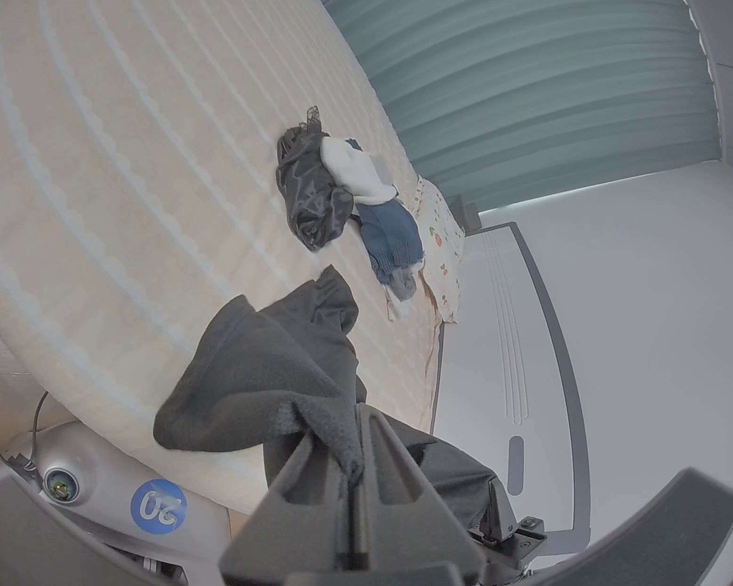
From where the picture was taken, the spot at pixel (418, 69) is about 110.4 centimetres away.
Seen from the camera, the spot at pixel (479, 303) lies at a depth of 97.6 centimetres.
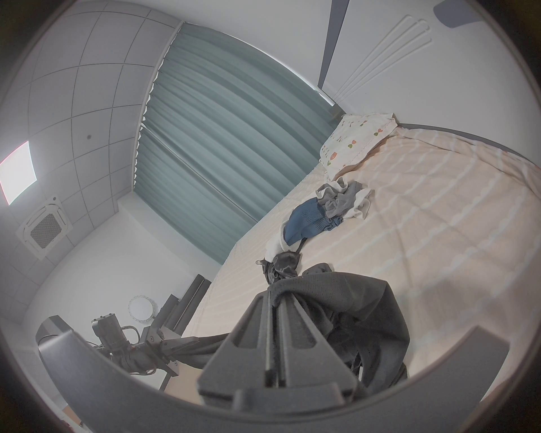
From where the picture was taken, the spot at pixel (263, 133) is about 150.0 centimetres away.
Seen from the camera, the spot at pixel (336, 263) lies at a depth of 36.1 centimetres.
